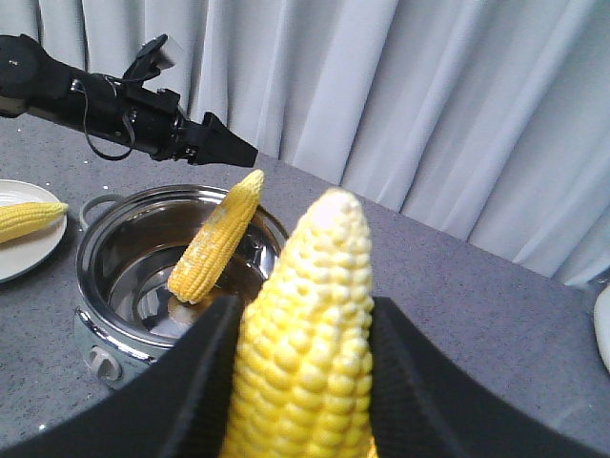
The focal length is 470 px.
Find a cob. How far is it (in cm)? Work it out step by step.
Location: (26, 218)
Endpoints: (30, 202), (35, 231)
Span in pixels = sqrt((35 - 30)^2 + (231 - 202)^2) = 29 px
Real span ≈ 3.9 cm
Depth = focal length * real span / span in pixels = 470 * 3.9 / 29 = 63.2 cm
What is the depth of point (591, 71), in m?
0.641
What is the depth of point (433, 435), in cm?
6.9
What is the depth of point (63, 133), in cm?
84.9
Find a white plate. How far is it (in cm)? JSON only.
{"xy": [22, 253], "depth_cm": 63.9}
